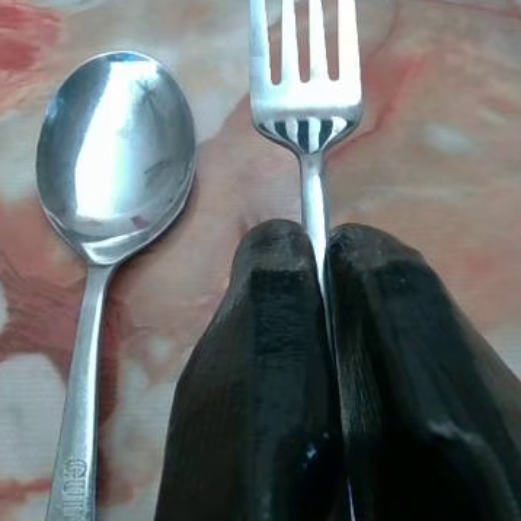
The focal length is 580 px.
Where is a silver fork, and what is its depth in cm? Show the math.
Pixel: (307, 114)
Endpoints: (252, 106), (361, 100)
Size in the image = sqrt((361 - 252)^2 + (106 - 100)^2) = 109 px
Physical size: about 2.7 cm
Depth = focal length * physical size / size in the image = 580 * 2.7 / 109 = 14.4 cm
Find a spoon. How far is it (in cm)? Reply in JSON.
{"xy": [117, 143], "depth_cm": 13.7}
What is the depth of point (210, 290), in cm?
12.8
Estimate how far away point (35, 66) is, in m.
0.182
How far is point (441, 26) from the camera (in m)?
0.192
